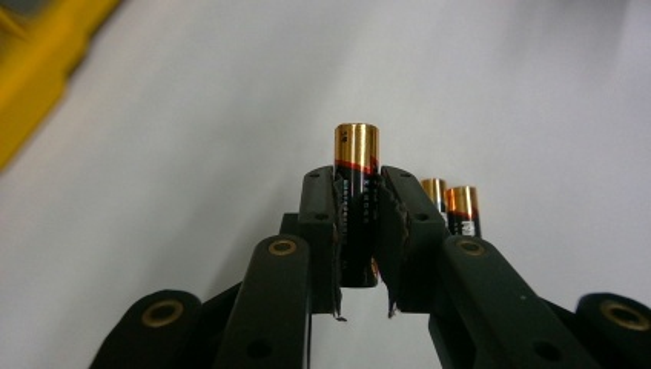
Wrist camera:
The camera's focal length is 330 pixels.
Of the spot at (489, 265) and the spot at (613, 59), which is a longer way from the camera?
Answer: Farther: the spot at (613, 59)
Which object, the spot at (43, 329) or the spot at (539, 272), has more distance to the camera?
Answer: My answer is the spot at (539, 272).
Could you tell me how far apart the spot at (122, 77) and the spot at (356, 83) really are, in metres?
Answer: It's about 0.129 m.
Estimate the real-world distance between the spot at (489, 265) and the spot at (613, 59). I need it in metres.
Answer: I'd say 0.222 m.
please estimate depth for the spot at (122, 77)
I need it in metres.
Answer: The spot at (122, 77) sits about 0.180 m away.
Going by depth from the camera, is the spot at (435, 183) the nearer one relative to the spot at (356, 83)?
Answer: yes
